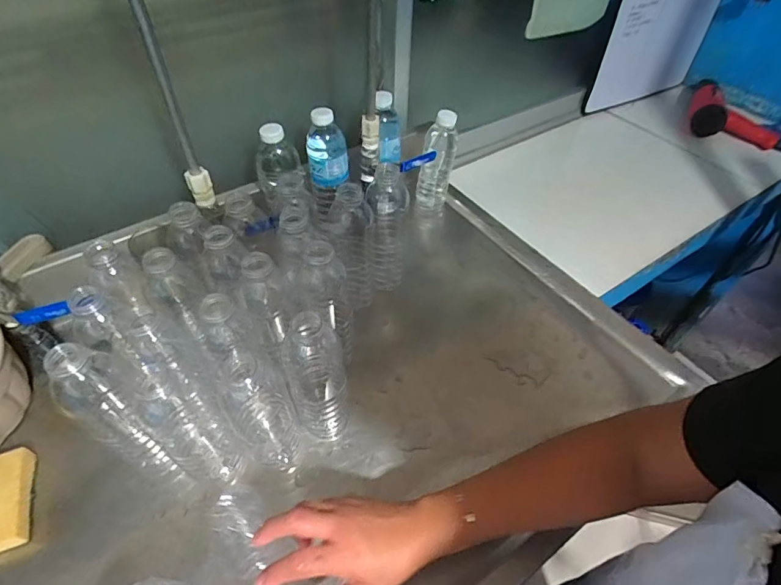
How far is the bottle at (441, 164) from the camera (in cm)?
73.7
